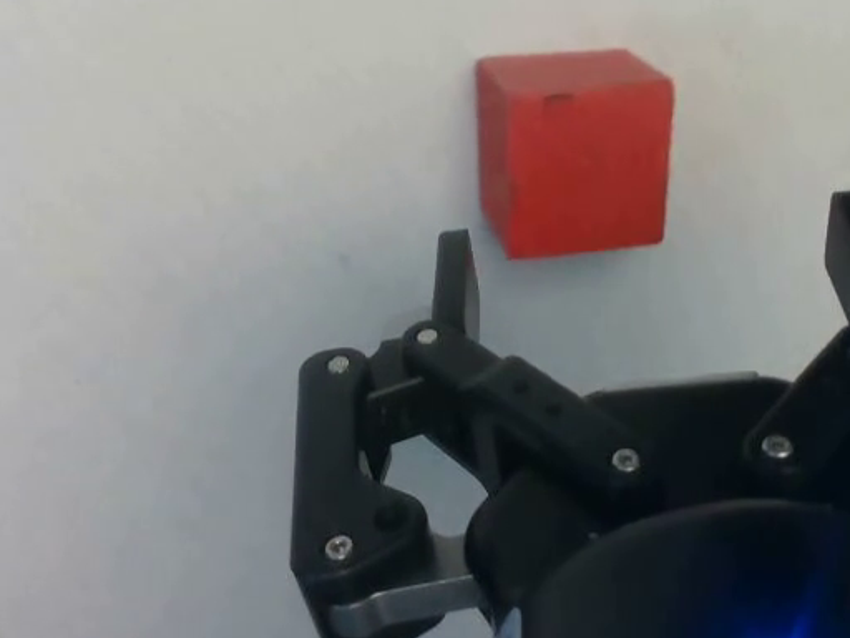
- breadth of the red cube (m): 0.060
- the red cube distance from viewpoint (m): 0.288
